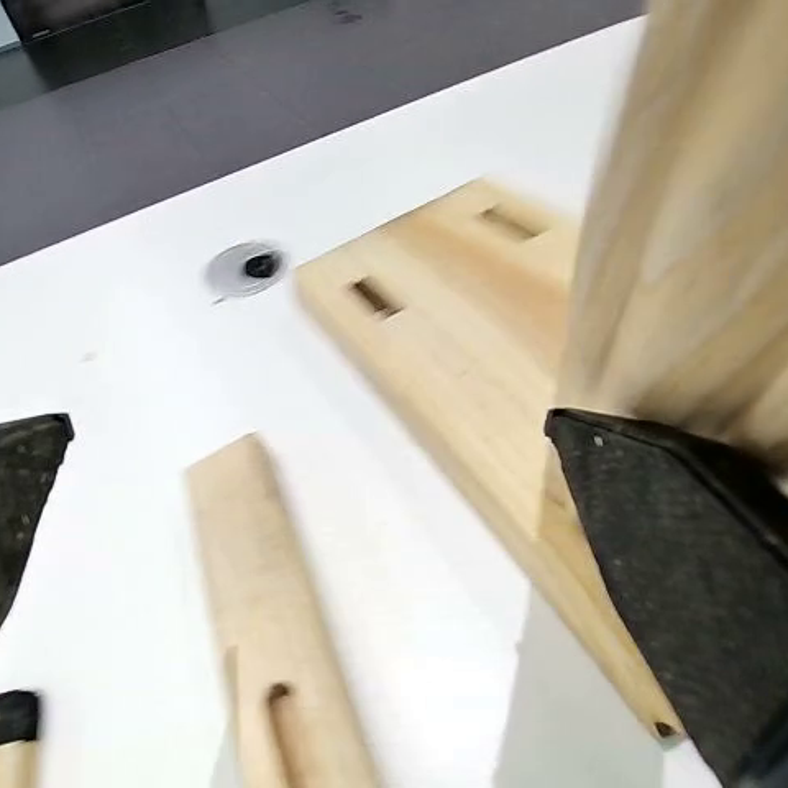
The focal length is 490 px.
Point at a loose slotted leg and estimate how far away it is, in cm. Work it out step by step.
Pixel: (273, 641)
Endpoints: (218, 643), (322, 608)
Apparent size = sqrt((322 - 218)^2 + (643 - 608)^2) = 110 px
Physical size: about 3.9 cm
Depth = focal length * physical size / apparent size = 490 * 3.9 / 110 = 17.4 cm
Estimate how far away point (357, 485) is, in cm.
21.9
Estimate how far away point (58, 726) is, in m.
0.177
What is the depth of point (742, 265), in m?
0.068
